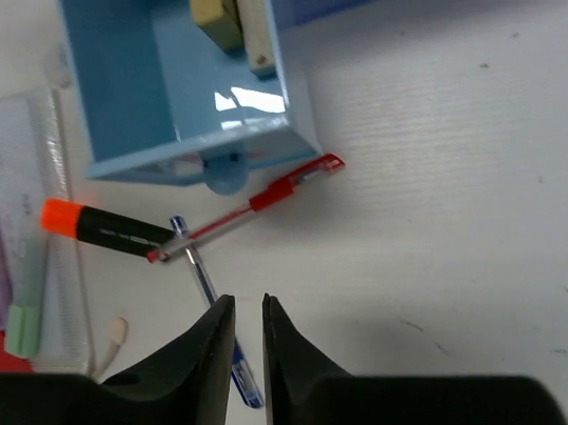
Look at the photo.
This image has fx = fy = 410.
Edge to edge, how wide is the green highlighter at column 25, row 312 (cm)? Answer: Approximately 2.2 cm
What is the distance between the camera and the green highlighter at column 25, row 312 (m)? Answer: Approximately 0.329 m
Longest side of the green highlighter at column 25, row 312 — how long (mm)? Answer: Approximately 114 mm
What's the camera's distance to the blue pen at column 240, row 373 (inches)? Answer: Approximately 11.7 in
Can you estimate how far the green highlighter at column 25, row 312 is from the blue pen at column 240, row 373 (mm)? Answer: Approximately 182 mm
